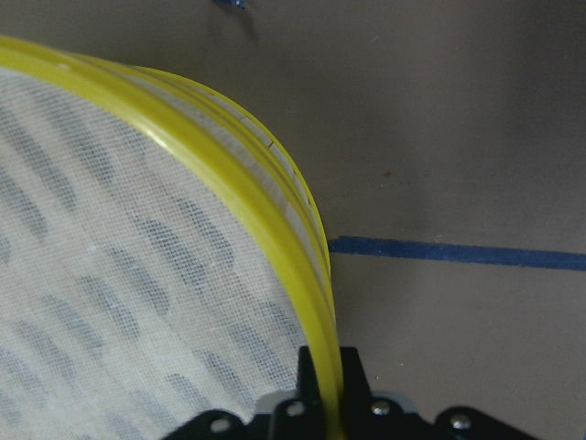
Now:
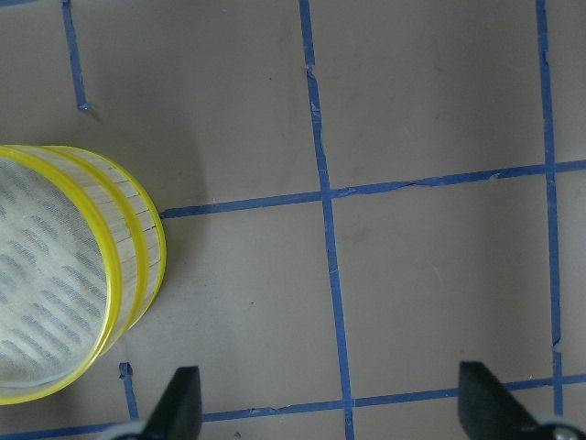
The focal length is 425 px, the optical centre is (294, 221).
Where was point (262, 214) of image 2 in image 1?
[517, 278]
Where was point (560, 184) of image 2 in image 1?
out of view
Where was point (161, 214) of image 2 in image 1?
[331, 241]
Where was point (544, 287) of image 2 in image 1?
out of view
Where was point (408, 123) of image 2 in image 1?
out of view
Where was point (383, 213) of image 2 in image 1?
out of view
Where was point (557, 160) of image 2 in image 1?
out of view
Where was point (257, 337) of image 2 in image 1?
out of view
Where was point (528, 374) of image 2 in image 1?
out of view
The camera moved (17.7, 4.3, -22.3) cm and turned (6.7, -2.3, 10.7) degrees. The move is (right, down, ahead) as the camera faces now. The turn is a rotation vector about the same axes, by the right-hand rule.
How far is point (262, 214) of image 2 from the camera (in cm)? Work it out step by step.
Match in image 1: (517, 278)
Lens distortion: small
Corrected for the turn = (517, 278) rotated by (-6.7, 2.3, -10.7) degrees = (555, 285)
Shift in x = 555 − 262 = 293 px
Pixels from centre = 555 − 294 = 261 px
Depth = (focal length × move right − pixels from centre × move ahead) / shift = (425 × 17.7 − 261 × (-22.3)) / 293 = (7522.5 − (-5820.3)) / 293 = 13342.8 / 293 = 45.5 cm
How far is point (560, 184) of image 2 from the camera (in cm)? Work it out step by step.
Match in image 1: out of view, so can't triangulate
Estimated depth ≈ 44.4 cm
